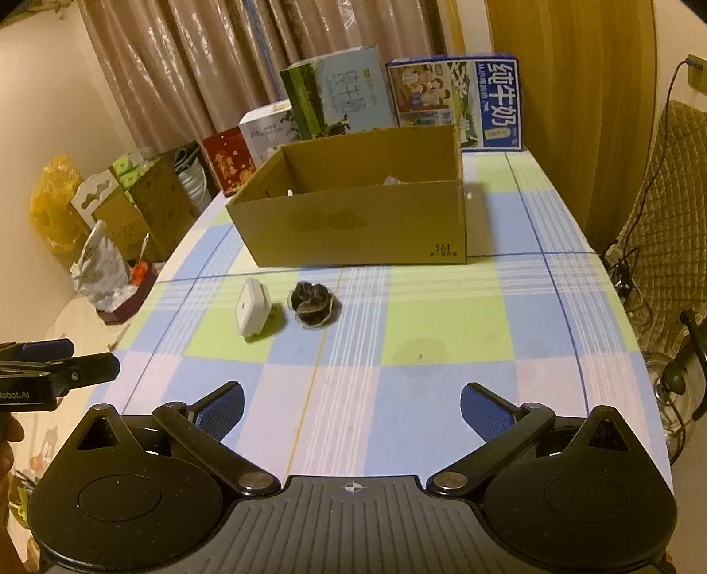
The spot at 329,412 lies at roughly 329 millimeters from the camera.
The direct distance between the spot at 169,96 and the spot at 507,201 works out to 1813 millimeters.
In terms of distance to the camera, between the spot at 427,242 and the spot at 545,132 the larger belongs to the spot at 545,132.
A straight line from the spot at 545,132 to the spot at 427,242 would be 578 millimeters long.
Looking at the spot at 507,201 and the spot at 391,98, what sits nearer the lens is the spot at 507,201.
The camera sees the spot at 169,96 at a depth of 1411 millimeters.
